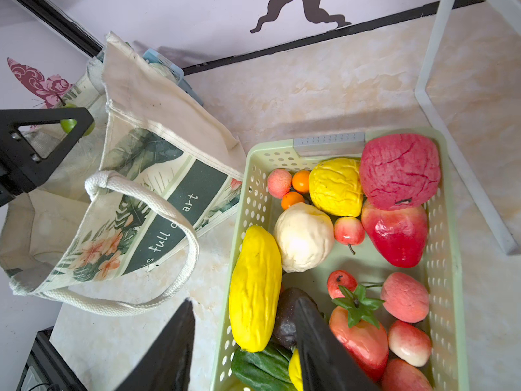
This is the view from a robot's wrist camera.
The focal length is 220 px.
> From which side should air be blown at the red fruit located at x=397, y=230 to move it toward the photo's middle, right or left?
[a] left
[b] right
[b] right
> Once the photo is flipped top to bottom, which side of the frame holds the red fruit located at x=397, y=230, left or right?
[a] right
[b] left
[a] right
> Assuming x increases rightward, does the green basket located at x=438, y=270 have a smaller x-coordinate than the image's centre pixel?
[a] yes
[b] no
[b] no
